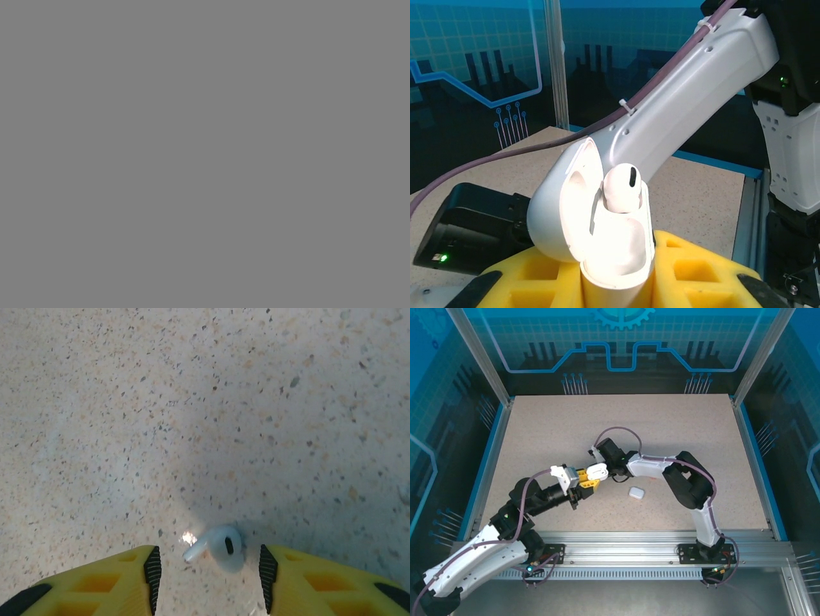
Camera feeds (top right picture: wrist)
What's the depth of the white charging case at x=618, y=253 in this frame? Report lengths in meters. 0.073 meters
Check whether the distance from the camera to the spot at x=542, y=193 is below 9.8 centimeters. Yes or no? yes
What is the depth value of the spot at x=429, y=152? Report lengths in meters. 0.616 meters
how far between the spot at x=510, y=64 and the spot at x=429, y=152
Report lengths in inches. 13.4 inches
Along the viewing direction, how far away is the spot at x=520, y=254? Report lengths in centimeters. 7.1 centimeters
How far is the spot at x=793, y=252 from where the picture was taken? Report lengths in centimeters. 42.0 centimeters
